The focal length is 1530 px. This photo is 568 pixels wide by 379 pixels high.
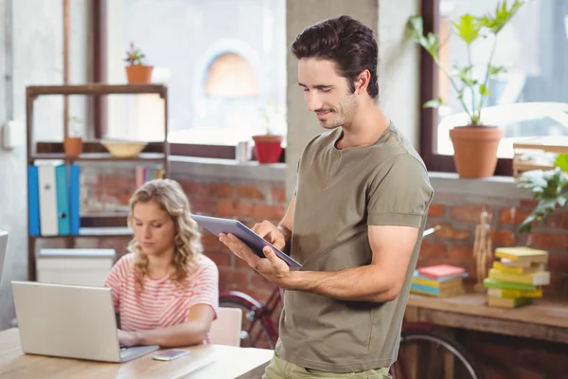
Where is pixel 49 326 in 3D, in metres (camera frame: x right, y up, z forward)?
(-0.71, -0.42, 4.67)

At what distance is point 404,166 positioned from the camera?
11.5 feet

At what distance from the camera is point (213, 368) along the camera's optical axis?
14.7 ft

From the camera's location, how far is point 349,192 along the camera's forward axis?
3612 mm

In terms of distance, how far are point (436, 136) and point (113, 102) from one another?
8.87 ft

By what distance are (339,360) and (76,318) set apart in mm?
1205

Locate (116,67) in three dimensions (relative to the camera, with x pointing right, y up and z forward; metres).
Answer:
(-0.97, 0.70, 8.87)

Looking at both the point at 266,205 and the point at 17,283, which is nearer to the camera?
the point at 17,283

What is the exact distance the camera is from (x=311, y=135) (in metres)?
6.72

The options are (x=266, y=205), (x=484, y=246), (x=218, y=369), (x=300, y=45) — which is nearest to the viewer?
(x=300, y=45)

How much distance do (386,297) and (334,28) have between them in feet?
2.06

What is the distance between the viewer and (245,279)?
772 cm

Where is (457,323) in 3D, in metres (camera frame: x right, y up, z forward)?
(0.64, -0.49, 5.61)

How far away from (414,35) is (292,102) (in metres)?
0.64

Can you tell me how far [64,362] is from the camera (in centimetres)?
463

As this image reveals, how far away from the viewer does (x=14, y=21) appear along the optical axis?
7.78 m

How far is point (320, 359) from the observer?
363 cm

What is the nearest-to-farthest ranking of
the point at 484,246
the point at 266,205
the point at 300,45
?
the point at 300,45
the point at 484,246
the point at 266,205

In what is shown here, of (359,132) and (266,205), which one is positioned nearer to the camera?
(359,132)

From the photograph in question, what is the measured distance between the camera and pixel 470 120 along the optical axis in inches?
254

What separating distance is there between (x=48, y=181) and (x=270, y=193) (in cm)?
108

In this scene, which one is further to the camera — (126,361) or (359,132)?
(126,361)

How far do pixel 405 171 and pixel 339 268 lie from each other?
0.30 metres
